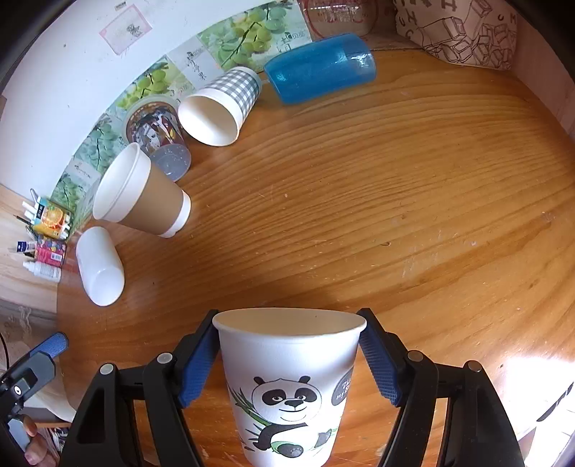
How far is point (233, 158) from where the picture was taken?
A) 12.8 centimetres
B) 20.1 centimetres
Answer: B) 20.1 centimetres
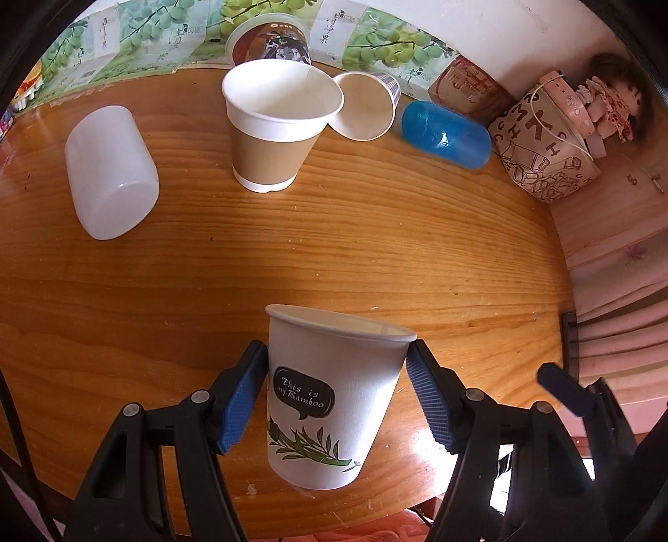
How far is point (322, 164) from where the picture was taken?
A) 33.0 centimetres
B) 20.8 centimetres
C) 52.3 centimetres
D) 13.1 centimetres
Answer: B) 20.8 centimetres
